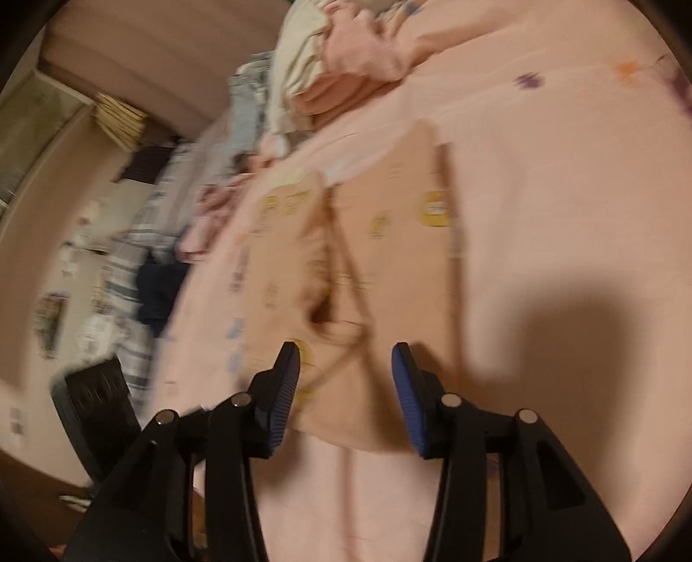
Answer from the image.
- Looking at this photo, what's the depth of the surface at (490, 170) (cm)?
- 15.6 centimetres from the camera.
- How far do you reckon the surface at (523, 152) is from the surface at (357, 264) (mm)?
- 149 millimetres or so.
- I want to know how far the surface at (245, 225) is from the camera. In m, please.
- Approximately 0.449 metres.
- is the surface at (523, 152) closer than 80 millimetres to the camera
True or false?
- false
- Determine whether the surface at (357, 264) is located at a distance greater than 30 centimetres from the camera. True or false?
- false
